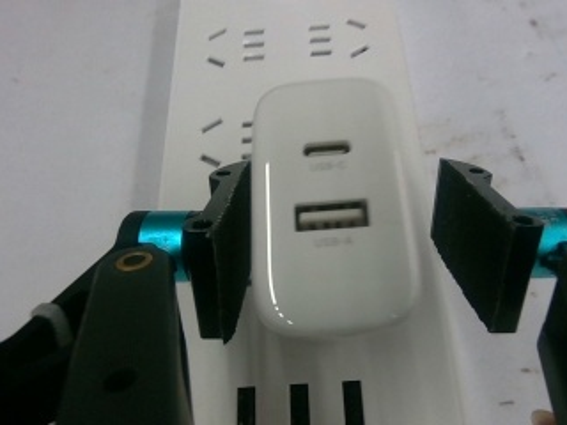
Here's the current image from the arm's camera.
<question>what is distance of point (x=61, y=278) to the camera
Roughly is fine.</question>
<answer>~15 cm</answer>
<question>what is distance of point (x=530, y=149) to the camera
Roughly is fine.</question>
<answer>~15 cm</answer>
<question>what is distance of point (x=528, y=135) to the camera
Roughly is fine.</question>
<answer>~15 cm</answer>
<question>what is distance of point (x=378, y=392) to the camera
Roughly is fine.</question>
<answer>~10 cm</answer>
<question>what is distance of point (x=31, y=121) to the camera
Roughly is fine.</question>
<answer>~18 cm</answer>
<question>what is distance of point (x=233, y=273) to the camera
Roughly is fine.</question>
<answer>~8 cm</answer>
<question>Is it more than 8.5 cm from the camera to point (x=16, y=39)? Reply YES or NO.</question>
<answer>YES</answer>
